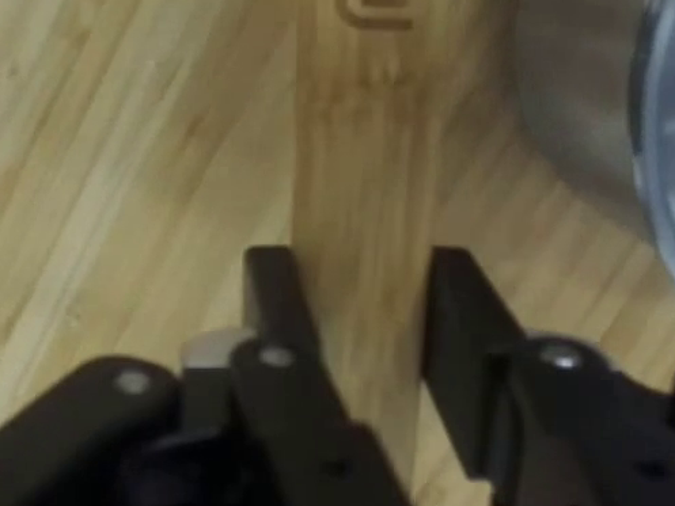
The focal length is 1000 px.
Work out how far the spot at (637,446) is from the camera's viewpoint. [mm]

108mm

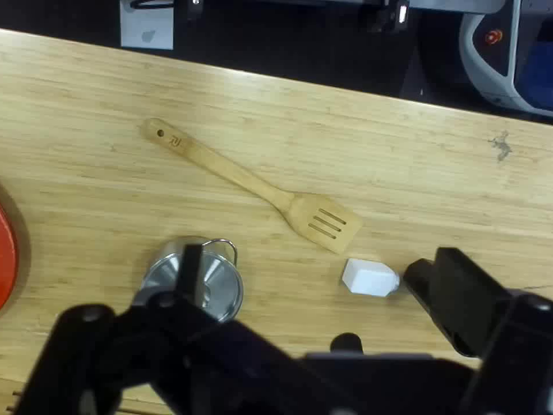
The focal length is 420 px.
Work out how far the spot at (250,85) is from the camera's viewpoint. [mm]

471mm

